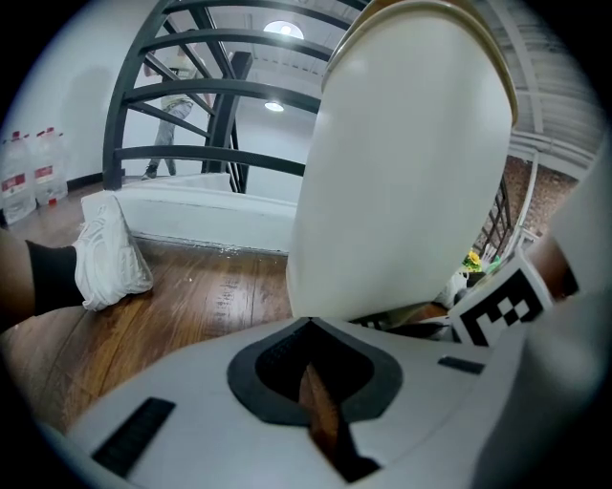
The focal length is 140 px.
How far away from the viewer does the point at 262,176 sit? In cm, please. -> about 252.4 centimeters
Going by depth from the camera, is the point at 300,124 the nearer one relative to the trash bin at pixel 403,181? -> no
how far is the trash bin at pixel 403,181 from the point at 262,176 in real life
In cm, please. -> about 290.4 centimeters
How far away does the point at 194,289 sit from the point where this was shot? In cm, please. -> about 19.1 centimeters
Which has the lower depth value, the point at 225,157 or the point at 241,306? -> the point at 241,306
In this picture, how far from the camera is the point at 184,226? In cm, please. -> about 27.7 centimeters
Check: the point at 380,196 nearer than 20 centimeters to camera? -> yes
